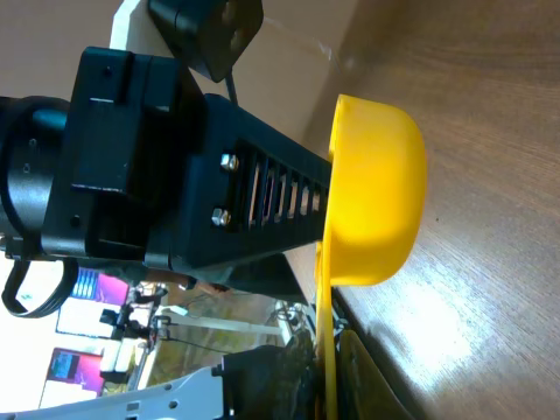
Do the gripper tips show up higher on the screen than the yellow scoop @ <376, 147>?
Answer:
No.
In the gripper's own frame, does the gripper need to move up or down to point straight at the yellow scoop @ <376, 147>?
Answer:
You'd move up.
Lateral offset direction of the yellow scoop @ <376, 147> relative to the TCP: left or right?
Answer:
Easy: right.
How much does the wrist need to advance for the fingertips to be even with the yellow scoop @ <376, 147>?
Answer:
Roughly 3.3 cm ahead of the tips.
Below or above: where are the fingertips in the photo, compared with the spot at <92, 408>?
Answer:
In the photo, the fingertips are above the spot at <92, 408>.
